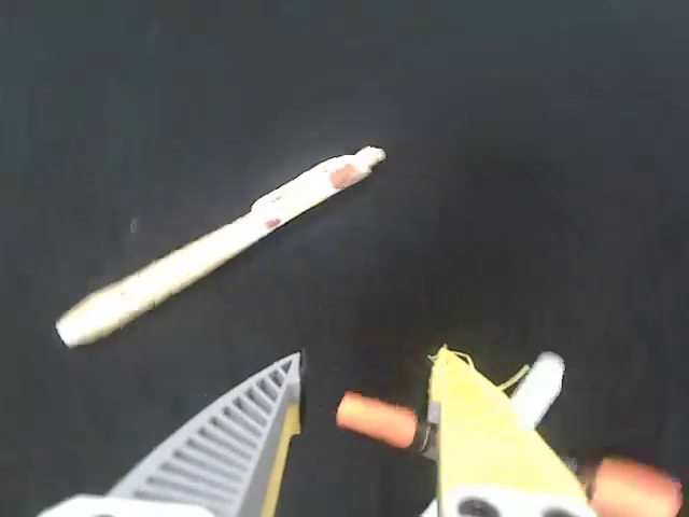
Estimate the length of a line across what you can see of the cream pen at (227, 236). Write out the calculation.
True size ≈ 14.5 cm
Opposite edges: (60, 337), (376, 147)
Apparent size = √((376 - 60)² + (337 - 147)²) = 369 px
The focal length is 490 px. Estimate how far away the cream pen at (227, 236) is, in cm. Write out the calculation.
Depth = focal length · true size / apparent size = 490 · 14.5 / 369 = 19.3 cm
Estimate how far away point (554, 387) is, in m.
0.204
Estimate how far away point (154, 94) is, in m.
0.206
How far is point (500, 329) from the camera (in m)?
0.205
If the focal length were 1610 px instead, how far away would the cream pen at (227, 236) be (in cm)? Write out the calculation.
Depth = focal length · true size / apparent size = 1610 · 14.5 / 369 = 63.3 cm
